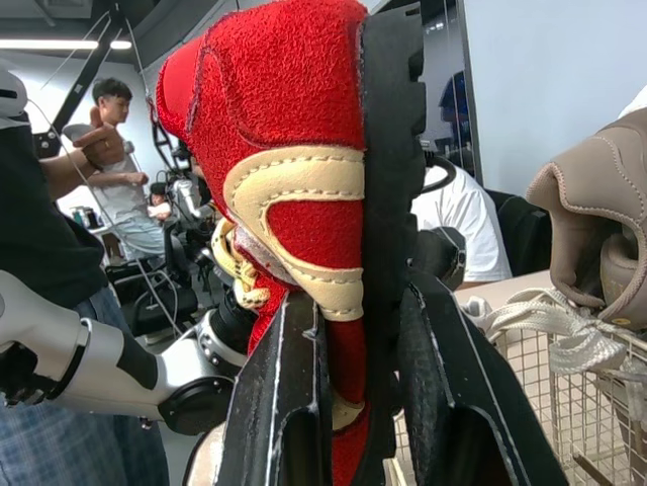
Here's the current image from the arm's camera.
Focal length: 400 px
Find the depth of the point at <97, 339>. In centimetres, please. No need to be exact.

~29 cm

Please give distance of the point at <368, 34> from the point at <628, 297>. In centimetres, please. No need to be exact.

~20 cm

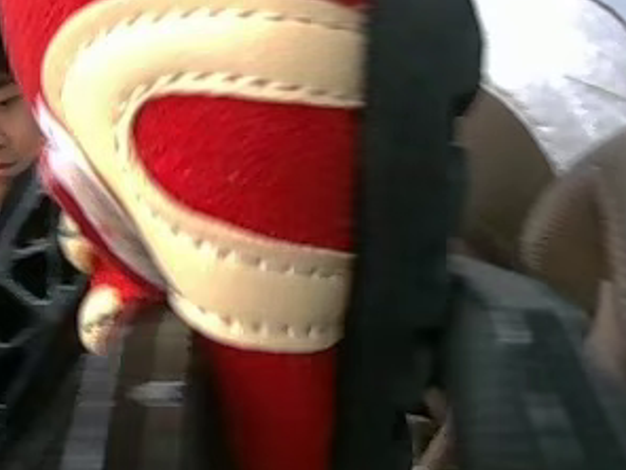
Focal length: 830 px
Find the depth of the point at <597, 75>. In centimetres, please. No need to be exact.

~22 cm

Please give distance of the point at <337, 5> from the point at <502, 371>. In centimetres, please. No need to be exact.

~4 cm

